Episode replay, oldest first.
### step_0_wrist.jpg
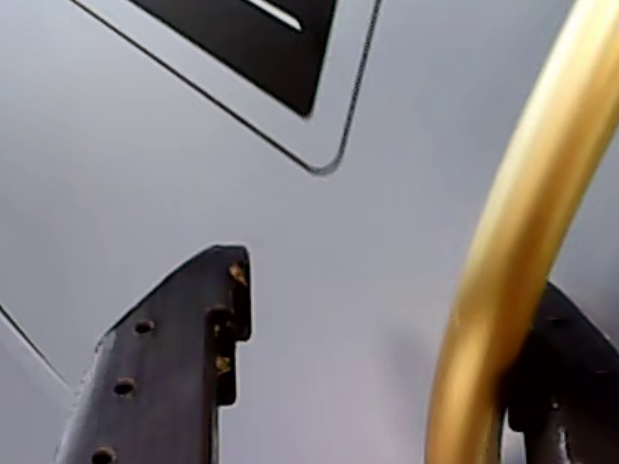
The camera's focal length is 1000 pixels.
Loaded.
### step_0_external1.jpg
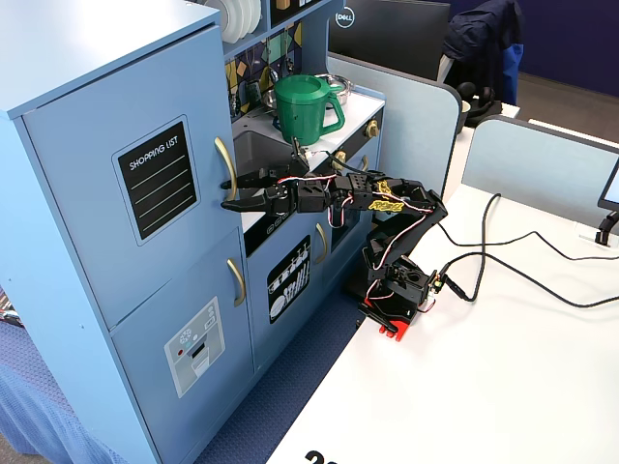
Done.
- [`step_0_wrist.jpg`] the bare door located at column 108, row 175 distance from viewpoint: 254mm
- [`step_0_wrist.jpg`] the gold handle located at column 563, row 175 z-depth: 112mm
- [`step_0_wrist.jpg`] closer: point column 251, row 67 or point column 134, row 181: point column 251, row 67
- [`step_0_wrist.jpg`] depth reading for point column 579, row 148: 110mm
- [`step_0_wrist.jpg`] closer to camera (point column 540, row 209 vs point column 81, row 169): point column 540, row 209
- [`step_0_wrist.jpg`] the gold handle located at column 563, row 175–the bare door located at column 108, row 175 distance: 164mm
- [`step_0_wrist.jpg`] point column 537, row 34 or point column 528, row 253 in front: point column 528, row 253
